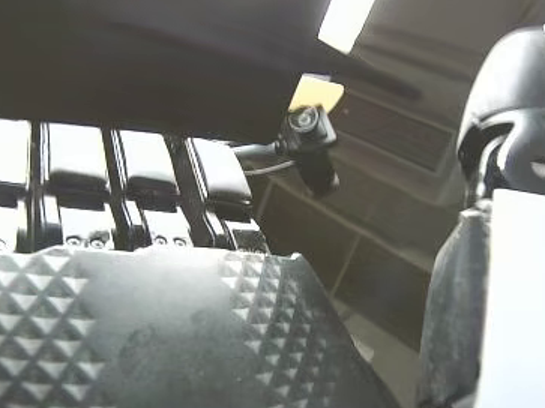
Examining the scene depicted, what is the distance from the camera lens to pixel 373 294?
2106 millimetres

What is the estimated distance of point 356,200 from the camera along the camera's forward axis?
1954 mm

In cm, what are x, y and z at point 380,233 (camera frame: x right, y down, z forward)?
(42.1, 11.5, 195.3)

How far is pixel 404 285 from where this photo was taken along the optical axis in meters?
2.00

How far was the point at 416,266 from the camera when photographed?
1930 mm

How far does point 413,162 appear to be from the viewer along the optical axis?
1777 millimetres

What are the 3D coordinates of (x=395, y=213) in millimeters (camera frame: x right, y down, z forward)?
(462, 38, 1883)

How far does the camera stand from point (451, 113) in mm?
1751

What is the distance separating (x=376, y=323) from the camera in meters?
2.16

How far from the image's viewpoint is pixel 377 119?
179.0cm

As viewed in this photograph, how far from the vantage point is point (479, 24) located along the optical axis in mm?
1809
